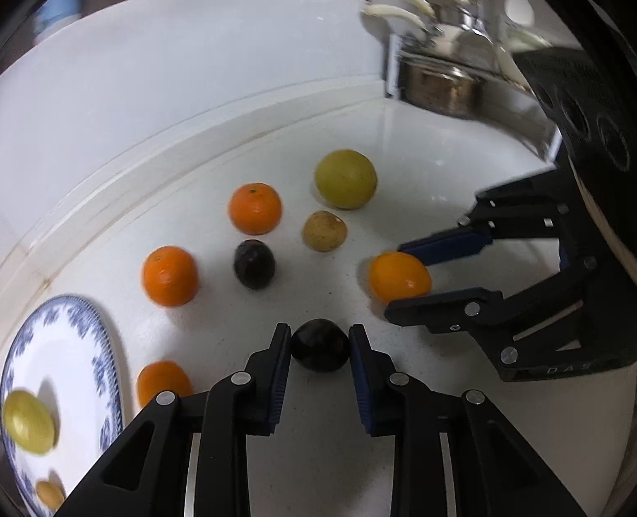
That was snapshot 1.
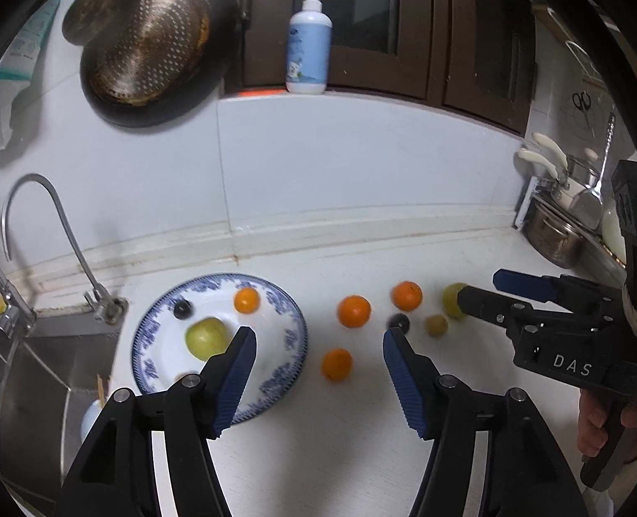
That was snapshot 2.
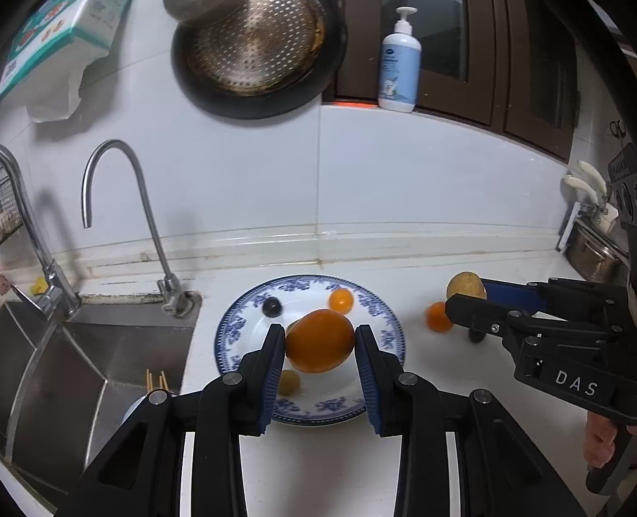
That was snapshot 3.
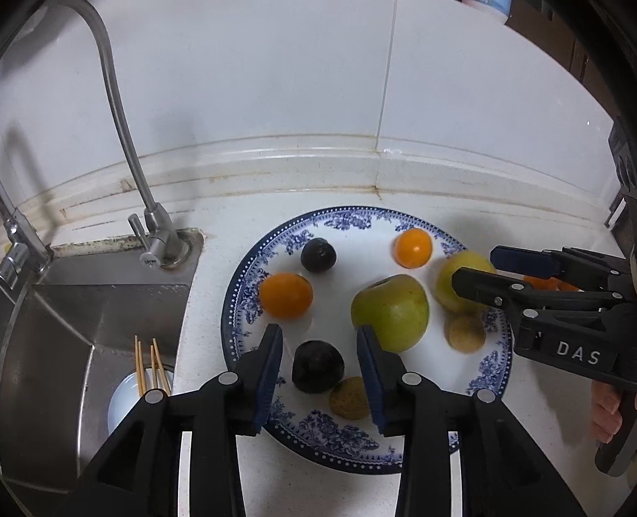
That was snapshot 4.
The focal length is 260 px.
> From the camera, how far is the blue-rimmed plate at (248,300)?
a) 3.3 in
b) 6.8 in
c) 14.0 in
b
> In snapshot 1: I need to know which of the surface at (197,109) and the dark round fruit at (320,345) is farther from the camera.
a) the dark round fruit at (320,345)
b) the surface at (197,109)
b
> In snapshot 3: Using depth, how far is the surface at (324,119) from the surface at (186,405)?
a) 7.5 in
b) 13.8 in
b
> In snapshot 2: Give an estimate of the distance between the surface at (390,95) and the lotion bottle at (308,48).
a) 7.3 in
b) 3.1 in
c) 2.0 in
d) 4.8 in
a
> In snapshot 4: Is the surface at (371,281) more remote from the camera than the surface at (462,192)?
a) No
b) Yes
a
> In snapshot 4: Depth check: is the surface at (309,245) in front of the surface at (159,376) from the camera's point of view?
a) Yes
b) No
a
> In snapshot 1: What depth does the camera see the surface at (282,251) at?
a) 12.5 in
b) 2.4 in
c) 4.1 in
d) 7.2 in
d
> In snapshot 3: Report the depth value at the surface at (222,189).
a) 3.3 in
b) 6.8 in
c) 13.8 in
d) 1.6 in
c
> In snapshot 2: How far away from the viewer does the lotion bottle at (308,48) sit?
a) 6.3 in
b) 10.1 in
b
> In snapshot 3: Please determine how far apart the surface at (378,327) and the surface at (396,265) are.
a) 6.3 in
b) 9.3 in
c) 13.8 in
a
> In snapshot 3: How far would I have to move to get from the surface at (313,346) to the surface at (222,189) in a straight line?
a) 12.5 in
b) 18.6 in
a
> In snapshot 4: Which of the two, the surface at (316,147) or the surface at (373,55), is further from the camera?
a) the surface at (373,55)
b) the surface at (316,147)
b
